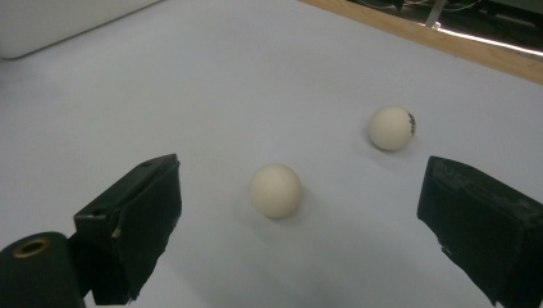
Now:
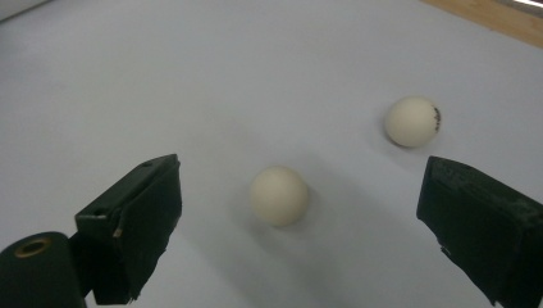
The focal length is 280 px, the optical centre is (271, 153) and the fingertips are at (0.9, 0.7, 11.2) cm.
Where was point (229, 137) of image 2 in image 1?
[228, 144]
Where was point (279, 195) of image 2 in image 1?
[278, 188]
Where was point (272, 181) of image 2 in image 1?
[271, 175]
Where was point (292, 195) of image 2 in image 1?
[289, 189]
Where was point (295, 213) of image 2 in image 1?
[290, 207]
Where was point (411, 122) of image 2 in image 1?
[390, 126]
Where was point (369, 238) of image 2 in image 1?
[361, 230]
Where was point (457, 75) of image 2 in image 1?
[429, 91]
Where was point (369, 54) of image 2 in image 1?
[351, 75]
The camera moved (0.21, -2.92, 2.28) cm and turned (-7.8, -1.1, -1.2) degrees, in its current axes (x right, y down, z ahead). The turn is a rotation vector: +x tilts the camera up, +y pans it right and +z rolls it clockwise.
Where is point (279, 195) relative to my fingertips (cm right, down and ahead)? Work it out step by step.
Same point in image 1: (278, 188)
Lens distortion: small
Corrected for the turn = (278, 188) rotated by (7.8, 1.1, 1.2) degrees = (283, 150)
Shift in y = 150 - 195 = -45 px
Pixels from centre = 150 - 153 = -3 px
Depth = (focal length · move down - pixels from centre · move ahead) / shift = (280 · (-2.92) - (-3) · 2.28) / (-45) = (-817.6 - (-6.84)) / (-45) = -810.76 / (-45) = 18.0 cm
Right of the camera = (x - centre x) · depth / focal length = (279 - 271) · 18.0 / 280 = 0.5 cm
Down from the camera = (y - centre y) · depth / focal length = (195 - 153) · 18.0 / 280 = 2.7 cm
From the fingertips = (right, down, depth) - fingertips = (0.5, 2.7, 18.0) - (0.9, 0.7, 11.2) = (-0.4, 2.0, 6.8) cm
If I closed now, would that point be between the fingertips? no
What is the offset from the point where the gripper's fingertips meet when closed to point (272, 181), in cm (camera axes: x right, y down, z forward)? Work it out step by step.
Same point in image 1: (271, 175)
Lens distortion: small
Corrected for the turn = (271, 175) rotated by (7.8, 1.1, 1.2) degrees = (276, 137)
Shift in y = 137 - 181 = -44 px
Pixels from centre = 137 - 153 = -16 px
Depth = (focal length · move down - pixels from centre · move ahead) / shift = (280 · (-2.92) - (-16) · 2.28) / (-44) = (-817.6 - (-36.48)) / (-44) = -781.12 / (-44) = 17.8 cm
Right of the camera = (x - centre x) · depth / focal length = (272 - 271) · 17.8 / 280 = 0.1 cm
Down from the camera = (y - centre y) · depth / focal length = (181 - 153) · 17.8 / 280 = 1.8 cm
From the fingertips = (right, down, depth) - fingertips = (0.1, 1.8, 17.8) - (0.9, 0.7, 11.2) = (-0.8, 1.1, 6.6) cm
If I closed now, would that point be between the fingertips? no
